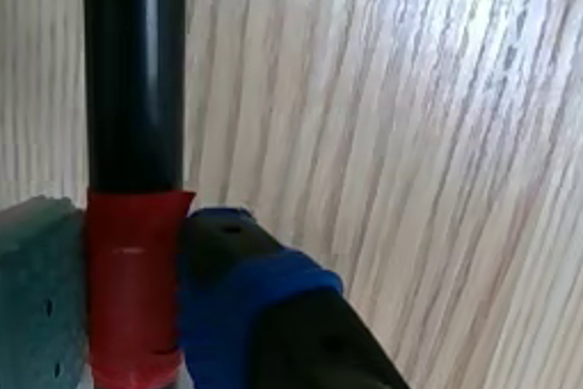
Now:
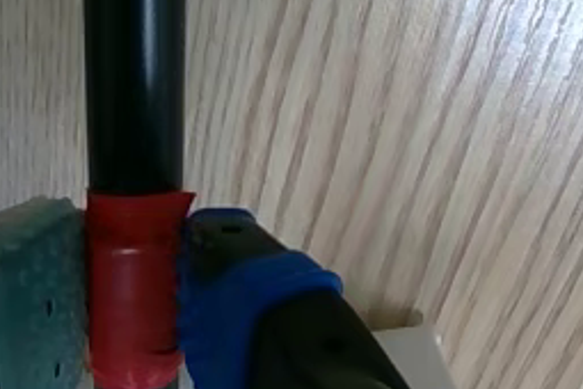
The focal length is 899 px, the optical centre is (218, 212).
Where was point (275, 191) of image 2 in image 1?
hidden
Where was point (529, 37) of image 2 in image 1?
[395, 31]
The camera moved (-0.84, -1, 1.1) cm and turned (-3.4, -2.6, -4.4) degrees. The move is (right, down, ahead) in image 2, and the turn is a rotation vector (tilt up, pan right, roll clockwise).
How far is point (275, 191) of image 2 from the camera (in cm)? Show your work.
Same point in image 1: hidden, so can't triangulate
Depth ≈ 14.7 cm
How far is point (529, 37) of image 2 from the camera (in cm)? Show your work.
Same point in image 1: (395, 31)
Lens distortion: small
With the camera's turn undone = (395, 31) rotated by (3.4, 2.6, 4.4) degrees = (456, -11)
Parallax in x = 456 - 529 = -73 px
Pixels from centre = 456 - 218 = 238 px
Depth = (focal length · move right - pixels from centre · move ahead) / parallax = (899 · (-0.84) - 238 · 1.1) / (-73) = (-755.16 - 261.8) / (-73) = -1016.96 / (-73) = 13.9 cm
